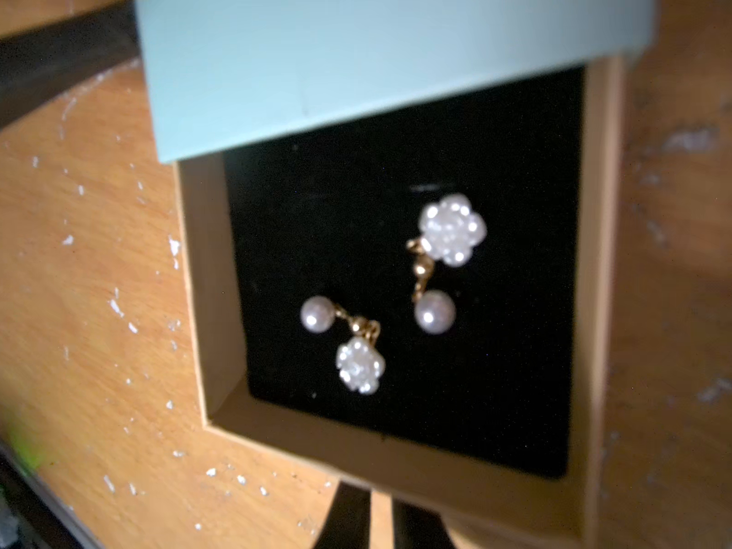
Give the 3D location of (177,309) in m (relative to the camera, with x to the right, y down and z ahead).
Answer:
(-0.082, 0.014, 0.136)

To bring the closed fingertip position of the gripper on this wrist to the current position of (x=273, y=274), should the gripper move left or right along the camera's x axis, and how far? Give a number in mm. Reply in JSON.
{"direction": "left", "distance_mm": 28}

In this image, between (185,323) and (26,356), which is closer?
(185,323)

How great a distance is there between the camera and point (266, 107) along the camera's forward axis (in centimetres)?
6.0

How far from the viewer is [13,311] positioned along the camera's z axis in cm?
21.1

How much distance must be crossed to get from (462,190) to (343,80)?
0.030 meters

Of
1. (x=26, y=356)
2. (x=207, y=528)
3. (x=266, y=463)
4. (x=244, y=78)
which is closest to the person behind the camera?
(x=244, y=78)

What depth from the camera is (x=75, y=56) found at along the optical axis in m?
0.073

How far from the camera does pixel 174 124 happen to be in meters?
0.070

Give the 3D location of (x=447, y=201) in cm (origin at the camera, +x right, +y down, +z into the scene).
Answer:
(1.6, -1.3, 6.0)

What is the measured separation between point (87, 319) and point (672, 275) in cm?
24.4

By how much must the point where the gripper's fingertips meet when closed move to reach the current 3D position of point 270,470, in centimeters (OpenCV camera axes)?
(-4.1, 2.3, 2.9)

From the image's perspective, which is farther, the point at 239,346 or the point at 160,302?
the point at 160,302

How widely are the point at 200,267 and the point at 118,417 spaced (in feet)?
0.492

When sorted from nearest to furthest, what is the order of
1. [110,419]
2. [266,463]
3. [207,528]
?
[266,463], [207,528], [110,419]

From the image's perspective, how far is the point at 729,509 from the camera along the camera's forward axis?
0.211ft

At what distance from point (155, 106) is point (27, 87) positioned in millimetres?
27

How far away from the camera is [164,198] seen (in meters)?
0.129

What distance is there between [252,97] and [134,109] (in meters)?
0.105

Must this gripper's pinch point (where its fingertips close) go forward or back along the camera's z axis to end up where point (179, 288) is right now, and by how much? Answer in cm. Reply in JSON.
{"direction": "forward", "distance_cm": 3.8}

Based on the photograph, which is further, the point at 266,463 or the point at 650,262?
the point at 266,463

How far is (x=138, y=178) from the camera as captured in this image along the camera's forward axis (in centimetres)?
13.4

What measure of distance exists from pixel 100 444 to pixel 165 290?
0.398 feet

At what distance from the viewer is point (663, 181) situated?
62 mm

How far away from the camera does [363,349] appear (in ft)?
0.235

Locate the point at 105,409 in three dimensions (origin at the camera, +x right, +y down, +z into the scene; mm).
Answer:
(-147, 71, 177)

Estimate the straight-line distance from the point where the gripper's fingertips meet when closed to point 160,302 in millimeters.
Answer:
112
